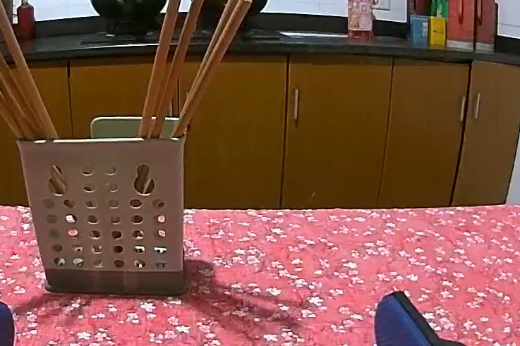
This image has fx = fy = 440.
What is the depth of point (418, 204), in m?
1.69
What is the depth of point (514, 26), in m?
1.56
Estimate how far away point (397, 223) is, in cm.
50.0
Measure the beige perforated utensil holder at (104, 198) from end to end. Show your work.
Physical size ~ 15.7 cm
Edges: (101, 118), (101, 293)
Apparent size = 293 - 118 = 175 px
